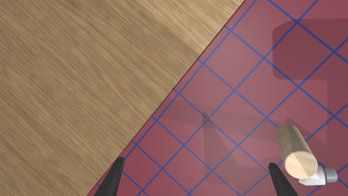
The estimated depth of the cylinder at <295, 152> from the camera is 23 cm.
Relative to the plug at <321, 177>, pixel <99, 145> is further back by 92 cm.
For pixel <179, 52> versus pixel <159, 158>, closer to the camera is pixel <159, 158>.
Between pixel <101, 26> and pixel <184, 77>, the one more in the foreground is pixel <184, 77>.
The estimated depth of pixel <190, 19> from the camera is 98 cm.
